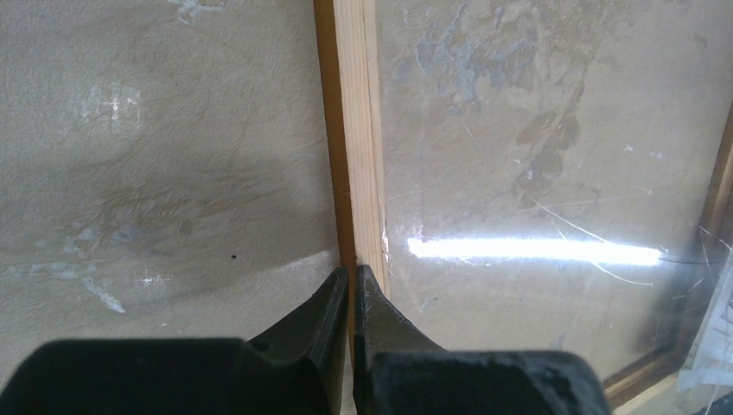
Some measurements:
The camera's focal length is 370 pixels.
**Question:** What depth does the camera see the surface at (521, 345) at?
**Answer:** Approximately 24.9 cm.

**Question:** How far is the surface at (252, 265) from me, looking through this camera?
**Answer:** Estimated at 15.1 cm.

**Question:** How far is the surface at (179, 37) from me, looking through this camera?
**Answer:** Its depth is about 11.8 cm.

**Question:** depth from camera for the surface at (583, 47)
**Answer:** Approximately 19.3 cm.

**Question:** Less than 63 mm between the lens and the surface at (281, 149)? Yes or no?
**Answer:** no

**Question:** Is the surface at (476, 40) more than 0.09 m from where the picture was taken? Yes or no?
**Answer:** yes

